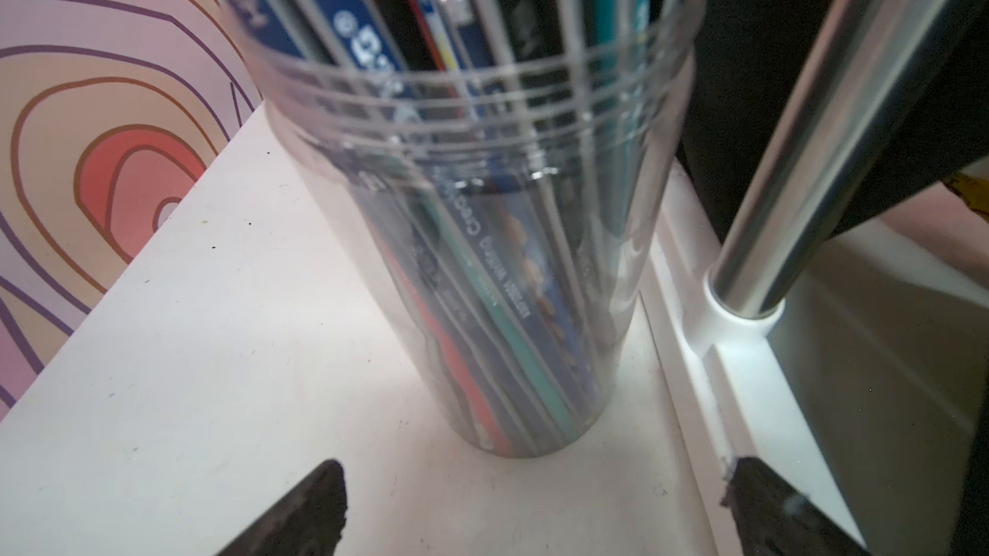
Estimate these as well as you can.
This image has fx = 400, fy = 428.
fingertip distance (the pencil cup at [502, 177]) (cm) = 7.2
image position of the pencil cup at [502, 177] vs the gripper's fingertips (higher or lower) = higher
